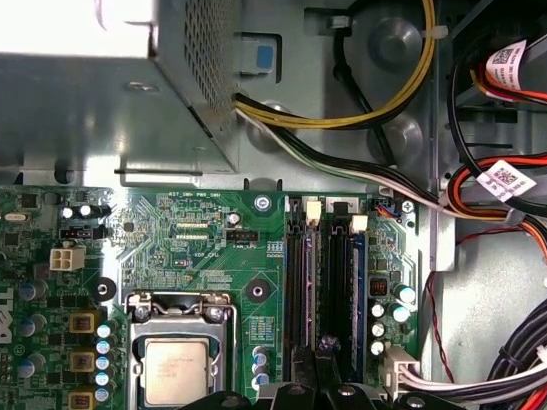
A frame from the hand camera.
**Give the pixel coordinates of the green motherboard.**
column 200, row 243

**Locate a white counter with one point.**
I don't see the white counter anywhere in the frame.

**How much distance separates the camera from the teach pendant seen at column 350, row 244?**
No teach pendant in view, so I can't say.

